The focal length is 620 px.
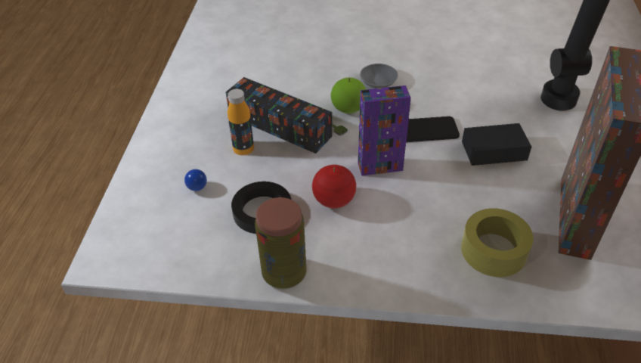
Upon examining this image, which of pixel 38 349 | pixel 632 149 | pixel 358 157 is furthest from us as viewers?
pixel 38 349

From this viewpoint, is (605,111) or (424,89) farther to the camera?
(424,89)

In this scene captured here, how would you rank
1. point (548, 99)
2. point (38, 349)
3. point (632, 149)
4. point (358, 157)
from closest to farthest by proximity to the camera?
point (632, 149) < point (358, 157) < point (548, 99) < point (38, 349)

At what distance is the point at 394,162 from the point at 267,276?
35.6 cm

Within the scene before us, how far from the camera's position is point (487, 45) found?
60.83 inches

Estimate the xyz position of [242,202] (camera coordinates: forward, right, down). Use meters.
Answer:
(1.164, -0.146, 0.039)

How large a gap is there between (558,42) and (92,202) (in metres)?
1.53

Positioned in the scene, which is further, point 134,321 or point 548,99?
point 134,321

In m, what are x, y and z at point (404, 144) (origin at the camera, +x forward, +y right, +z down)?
(1.187, 0.159, -0.071)

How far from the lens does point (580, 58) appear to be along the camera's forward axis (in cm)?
127.8

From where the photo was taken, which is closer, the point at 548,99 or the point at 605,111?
the point at 605,111

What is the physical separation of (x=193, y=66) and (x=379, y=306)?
79.0 cm

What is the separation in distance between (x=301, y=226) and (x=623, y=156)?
1.594 feet

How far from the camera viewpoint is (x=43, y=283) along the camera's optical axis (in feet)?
6.16

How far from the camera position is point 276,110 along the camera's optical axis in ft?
4.17

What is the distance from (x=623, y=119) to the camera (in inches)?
34.35

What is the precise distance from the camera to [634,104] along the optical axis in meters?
0.89

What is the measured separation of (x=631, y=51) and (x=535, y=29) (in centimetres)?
63.2

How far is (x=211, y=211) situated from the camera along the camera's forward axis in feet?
3.85

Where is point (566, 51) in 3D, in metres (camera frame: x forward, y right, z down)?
(1.281, 0.505, -0.267)

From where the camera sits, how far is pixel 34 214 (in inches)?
81.66

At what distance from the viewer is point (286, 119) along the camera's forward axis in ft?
4.14

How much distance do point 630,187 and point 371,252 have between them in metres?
0.53
